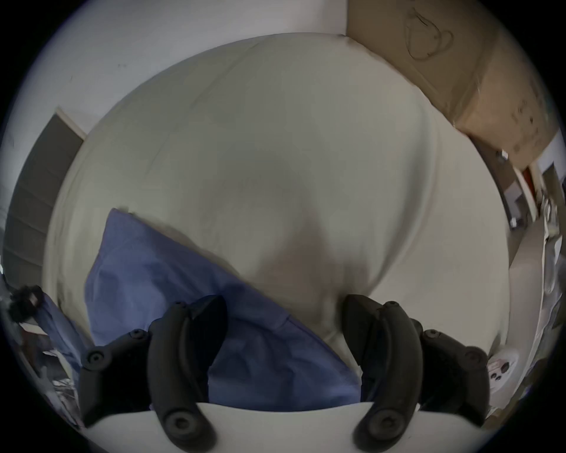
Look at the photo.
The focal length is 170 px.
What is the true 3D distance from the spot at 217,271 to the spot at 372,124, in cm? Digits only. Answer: 15.5
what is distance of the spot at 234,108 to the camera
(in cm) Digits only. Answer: 13.1
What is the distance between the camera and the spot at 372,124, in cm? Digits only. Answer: 10.6
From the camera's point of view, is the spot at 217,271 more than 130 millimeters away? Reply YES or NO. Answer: NO.
